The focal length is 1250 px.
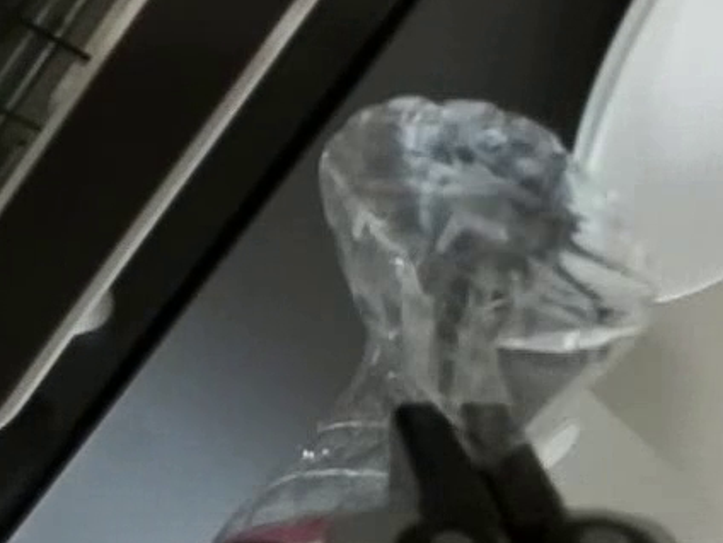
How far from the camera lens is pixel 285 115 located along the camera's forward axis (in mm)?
230

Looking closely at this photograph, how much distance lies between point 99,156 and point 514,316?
2.98 inches

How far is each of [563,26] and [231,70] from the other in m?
0.089

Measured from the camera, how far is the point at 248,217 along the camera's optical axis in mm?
232

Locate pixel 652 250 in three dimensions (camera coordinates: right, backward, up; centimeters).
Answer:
(7.2, -32.2, 0.5)

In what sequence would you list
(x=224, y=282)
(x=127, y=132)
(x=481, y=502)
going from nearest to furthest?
(x=481, y=502), (x=127, y=132), (x=224, y=282)

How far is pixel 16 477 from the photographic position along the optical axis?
246mm

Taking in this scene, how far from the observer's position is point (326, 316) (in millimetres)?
267

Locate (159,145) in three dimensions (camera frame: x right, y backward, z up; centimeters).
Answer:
(-3.3, -20.0, 2.0)

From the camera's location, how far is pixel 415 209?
0.563 ft

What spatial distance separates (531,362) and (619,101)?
105 millimetres

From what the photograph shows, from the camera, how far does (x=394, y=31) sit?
8.97 inches

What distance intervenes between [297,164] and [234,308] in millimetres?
34

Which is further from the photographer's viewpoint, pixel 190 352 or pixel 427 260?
pixel 190 352

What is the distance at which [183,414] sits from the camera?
256 mm

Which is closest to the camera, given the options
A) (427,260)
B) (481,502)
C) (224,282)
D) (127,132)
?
(481,502)

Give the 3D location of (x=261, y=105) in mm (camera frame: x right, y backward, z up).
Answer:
(-18, -229, 30)

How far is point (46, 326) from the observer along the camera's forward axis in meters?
0.204

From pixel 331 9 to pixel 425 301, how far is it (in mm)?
79

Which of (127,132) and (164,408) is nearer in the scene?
(127,132)

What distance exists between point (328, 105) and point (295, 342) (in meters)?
0.059

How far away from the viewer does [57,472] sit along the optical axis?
0.242 metres
